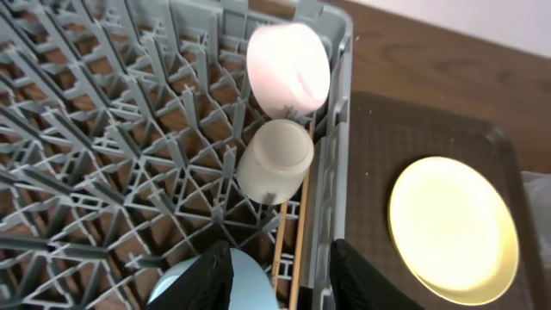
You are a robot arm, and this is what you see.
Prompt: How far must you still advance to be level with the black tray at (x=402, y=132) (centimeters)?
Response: 32.3 cm

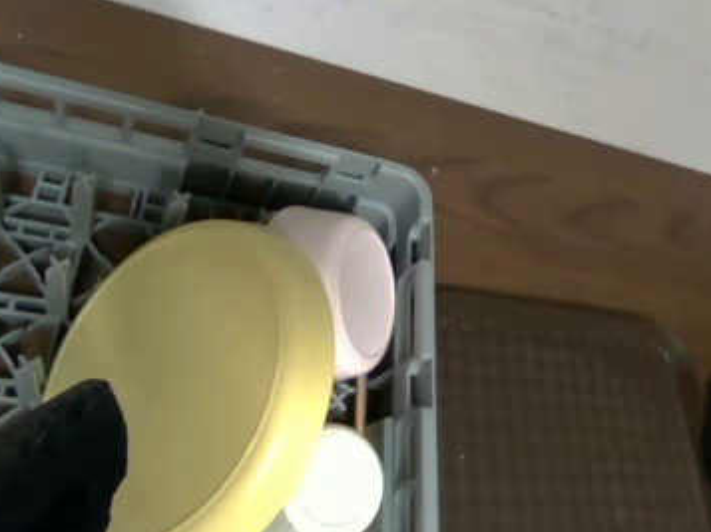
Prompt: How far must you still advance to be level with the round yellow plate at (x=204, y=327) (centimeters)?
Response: 18.4 cm

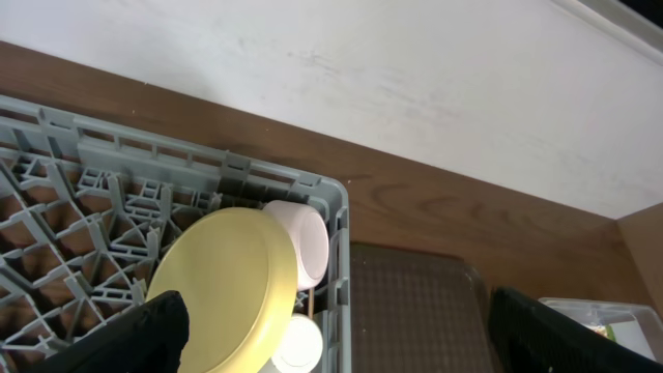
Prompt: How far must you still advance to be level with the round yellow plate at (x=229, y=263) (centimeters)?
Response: 18.4 cm

